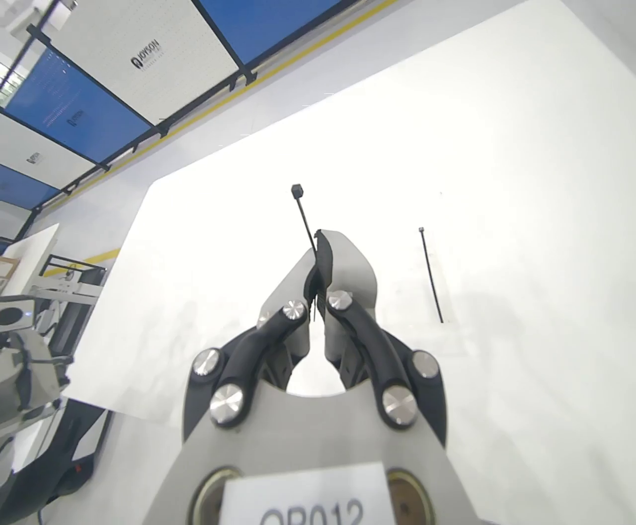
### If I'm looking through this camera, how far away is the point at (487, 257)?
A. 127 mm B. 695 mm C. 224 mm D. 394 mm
C. 224 mm

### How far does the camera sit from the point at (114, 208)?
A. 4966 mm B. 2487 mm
B. 2487 mm

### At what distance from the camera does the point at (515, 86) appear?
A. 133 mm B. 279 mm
B. 279 mm

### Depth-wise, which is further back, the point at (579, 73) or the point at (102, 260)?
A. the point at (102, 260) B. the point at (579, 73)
A. the point at (102, 260)

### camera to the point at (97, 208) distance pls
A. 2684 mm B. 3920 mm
A. 2684 mm

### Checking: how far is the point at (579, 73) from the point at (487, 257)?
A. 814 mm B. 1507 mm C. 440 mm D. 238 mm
D. 238 mm

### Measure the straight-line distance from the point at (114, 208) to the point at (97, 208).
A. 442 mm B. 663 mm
A. 442 mm

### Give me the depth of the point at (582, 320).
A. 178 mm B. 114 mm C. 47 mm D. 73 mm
A. 178 mm

